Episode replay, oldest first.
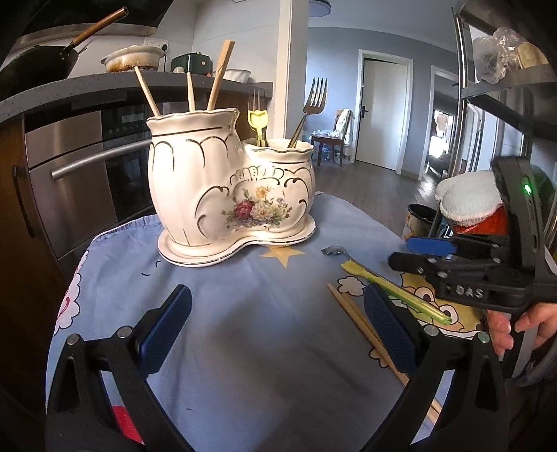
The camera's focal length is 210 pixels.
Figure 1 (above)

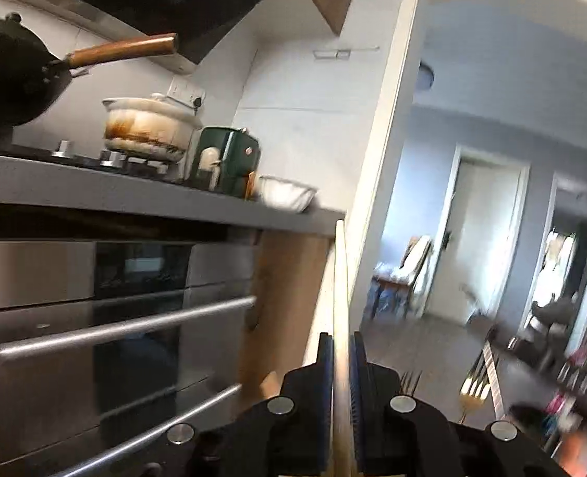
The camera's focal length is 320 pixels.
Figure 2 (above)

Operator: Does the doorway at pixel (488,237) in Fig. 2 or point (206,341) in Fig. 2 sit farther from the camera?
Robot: the doorway at pixel (488,237) in Fig. 2
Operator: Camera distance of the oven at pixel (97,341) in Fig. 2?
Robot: approx. 1.1 ft
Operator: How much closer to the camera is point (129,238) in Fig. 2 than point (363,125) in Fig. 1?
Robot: 9.1 ft
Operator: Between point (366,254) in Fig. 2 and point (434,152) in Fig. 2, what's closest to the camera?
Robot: point (366,254) in Fig. 2
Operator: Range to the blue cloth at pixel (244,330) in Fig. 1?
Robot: approx. 0.5 ft
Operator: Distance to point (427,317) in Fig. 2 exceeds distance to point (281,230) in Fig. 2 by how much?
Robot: approx. 8.8 ft
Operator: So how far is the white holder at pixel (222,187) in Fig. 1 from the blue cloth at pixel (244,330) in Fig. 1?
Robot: approx. 0.4 ft
